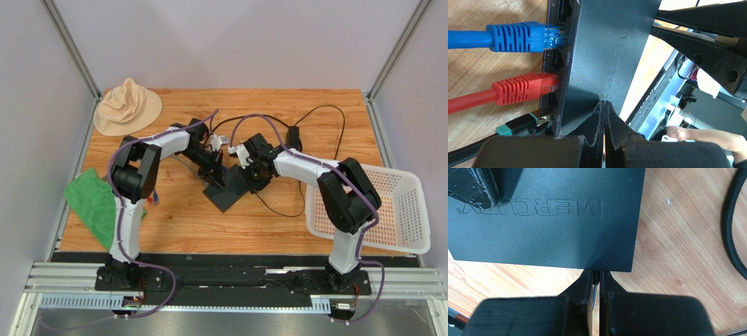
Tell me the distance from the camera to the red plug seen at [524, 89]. About 3.6 inches from the camera.
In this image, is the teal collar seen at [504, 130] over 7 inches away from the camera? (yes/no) No
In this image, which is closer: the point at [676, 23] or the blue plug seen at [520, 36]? Pretty sure it's the blue plug seen at [520, 36].
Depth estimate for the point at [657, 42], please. It's about 10.7 inches away.
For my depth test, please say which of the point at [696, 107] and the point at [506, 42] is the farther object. The point at [696, 107] is further.
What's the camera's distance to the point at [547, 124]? 4.6 inches, roughly.
